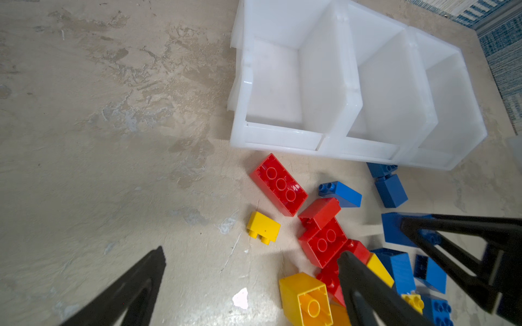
What's the lateral misalignment of the square yellow studded brick at pixel (261, 225) relative to the jaws, in centimetres?
Answer: Right 1.1 cm.
If the end effector travels 20 cm straight along where it's pointed, does it stop short of the square yellow studded brick at pixel (261, 225)?
Answer: Nope.
What is the depth value of the long red lego at pixel (270, 175), in centimetres?
Answer: About 21.3 cm.
Does the long red lego at pixel (270, 175) lie on the left-hand or right-hand side of the gripper?
Answer: Right.
